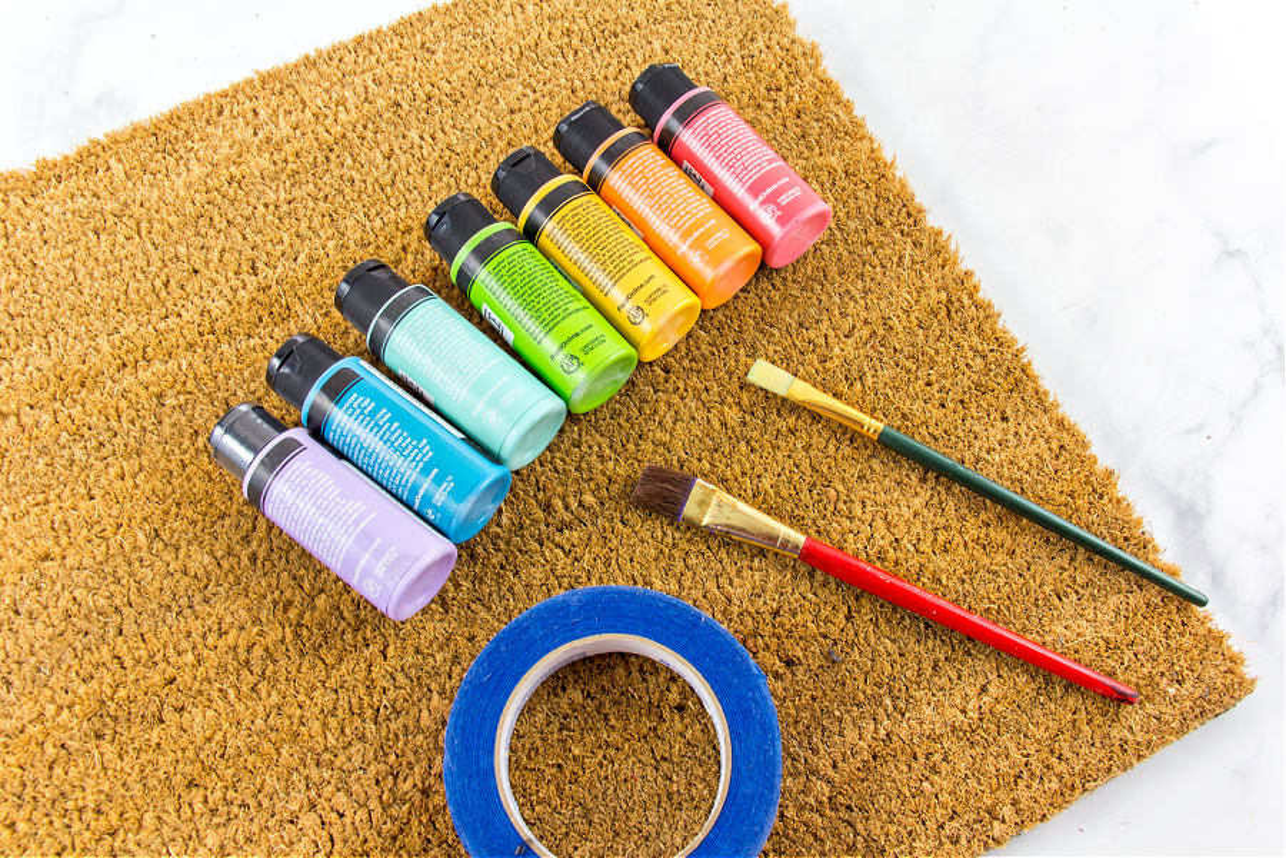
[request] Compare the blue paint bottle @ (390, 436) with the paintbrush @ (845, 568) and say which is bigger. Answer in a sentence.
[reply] I think the paintbrush.
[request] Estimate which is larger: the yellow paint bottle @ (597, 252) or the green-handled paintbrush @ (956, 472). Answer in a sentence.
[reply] I think the green-handled paintbrush.
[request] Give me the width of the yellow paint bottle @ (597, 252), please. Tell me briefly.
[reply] Probably around 2.9cm.
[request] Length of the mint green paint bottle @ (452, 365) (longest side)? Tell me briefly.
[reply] Around 9.6cm, longest side.
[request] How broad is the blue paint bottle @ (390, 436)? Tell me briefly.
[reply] About 3.2cm.
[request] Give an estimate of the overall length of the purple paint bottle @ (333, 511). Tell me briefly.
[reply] around 9.8cm
